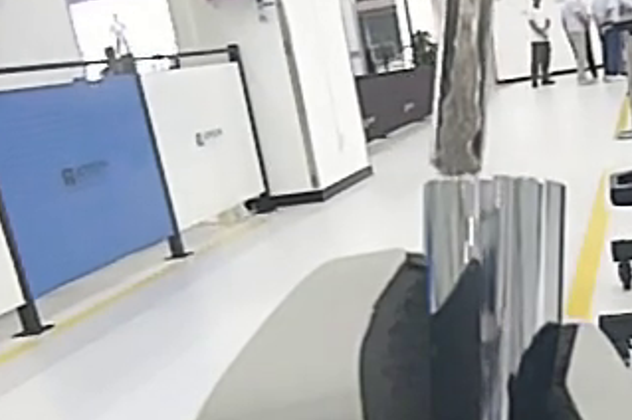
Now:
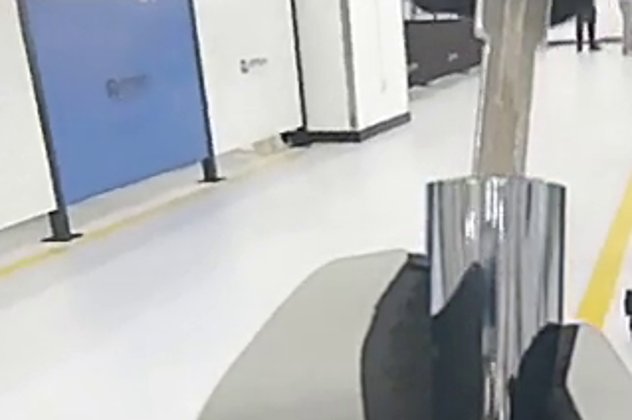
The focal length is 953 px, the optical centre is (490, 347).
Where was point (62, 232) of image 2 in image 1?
[32, 326]
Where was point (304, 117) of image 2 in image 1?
[265, 183]
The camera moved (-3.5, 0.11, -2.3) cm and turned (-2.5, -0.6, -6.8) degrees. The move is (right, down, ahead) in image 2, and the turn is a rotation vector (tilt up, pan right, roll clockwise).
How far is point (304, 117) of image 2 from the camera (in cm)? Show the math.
In image 1: (265, 183)
Lens distortion: small
Corrected for the turn = (265, 183) rotated by (2.5, 0.6, 6.8) degrees = (297, 115)
Shift in x = 297 - 304 = -7 px, too small to triangulate
Estimated depth ≈ 618.0 cm
